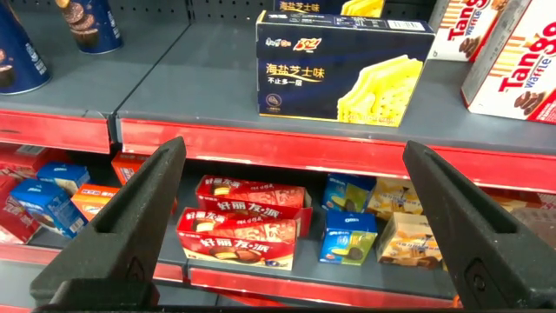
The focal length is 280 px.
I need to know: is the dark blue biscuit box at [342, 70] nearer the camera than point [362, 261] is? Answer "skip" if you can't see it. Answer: Yep
